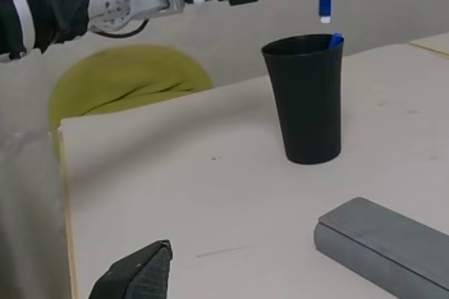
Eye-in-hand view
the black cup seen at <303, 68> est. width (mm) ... 65
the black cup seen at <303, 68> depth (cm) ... 47.2
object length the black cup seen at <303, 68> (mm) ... 131
